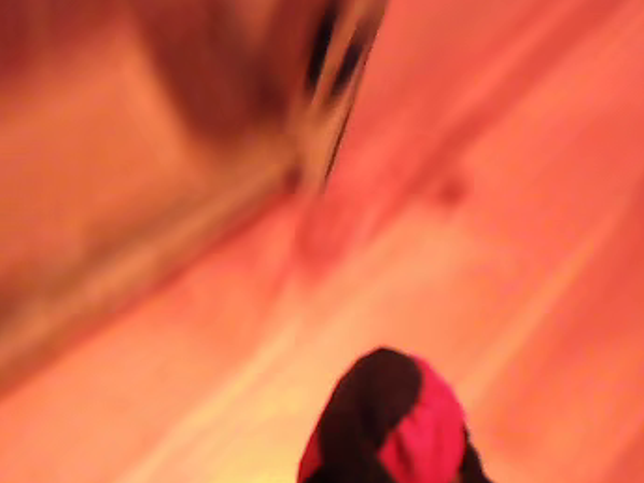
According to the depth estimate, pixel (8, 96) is 0.126 m from the camera.
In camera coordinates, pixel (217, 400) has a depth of 0.220 m.
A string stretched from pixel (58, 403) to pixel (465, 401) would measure 0.108 m.
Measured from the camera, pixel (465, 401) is 0.234 m away.
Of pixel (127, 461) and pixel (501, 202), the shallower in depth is pixel (127, 461).
